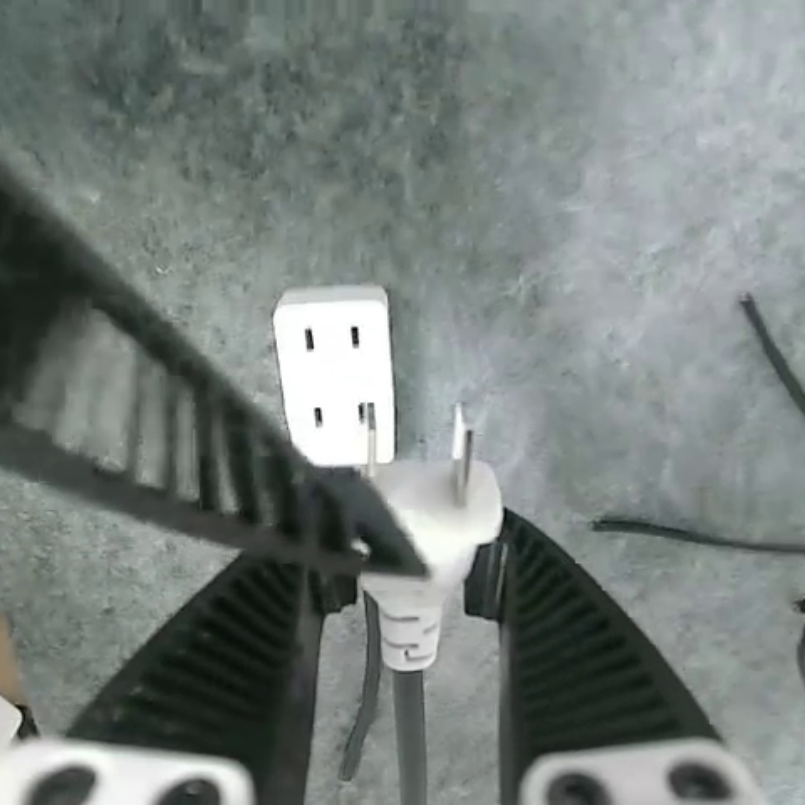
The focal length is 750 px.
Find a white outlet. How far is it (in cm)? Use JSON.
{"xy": [331, 331], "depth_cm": 19.6}
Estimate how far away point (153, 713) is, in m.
0.081
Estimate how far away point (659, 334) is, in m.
0.225
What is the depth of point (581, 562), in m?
0.254
